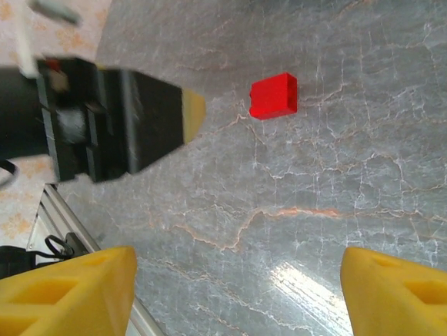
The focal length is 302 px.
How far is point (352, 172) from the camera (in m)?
0.212
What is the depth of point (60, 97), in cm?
16.0
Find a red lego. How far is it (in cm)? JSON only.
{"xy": [274, 95], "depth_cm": 25.2}
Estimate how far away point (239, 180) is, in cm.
28.3
